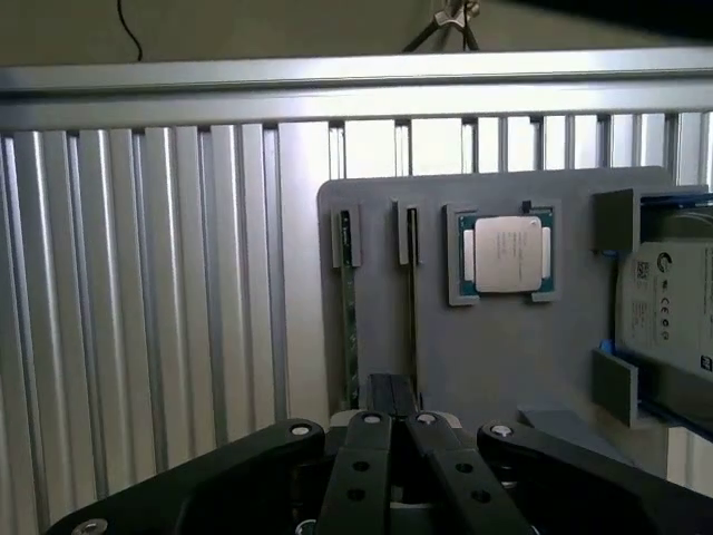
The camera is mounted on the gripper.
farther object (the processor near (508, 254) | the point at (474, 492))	processor near (508, 254)
